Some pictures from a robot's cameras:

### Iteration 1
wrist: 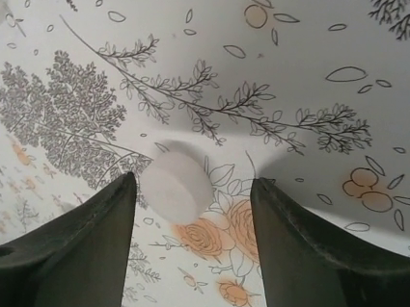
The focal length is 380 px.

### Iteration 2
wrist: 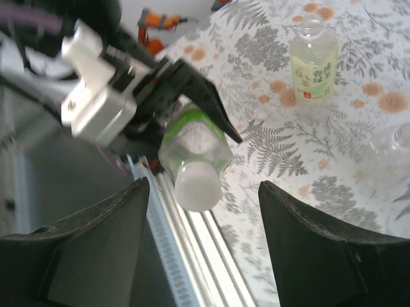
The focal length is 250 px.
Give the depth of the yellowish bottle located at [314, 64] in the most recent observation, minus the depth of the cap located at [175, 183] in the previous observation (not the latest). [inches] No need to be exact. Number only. 7
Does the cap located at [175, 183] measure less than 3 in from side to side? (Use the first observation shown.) Yes
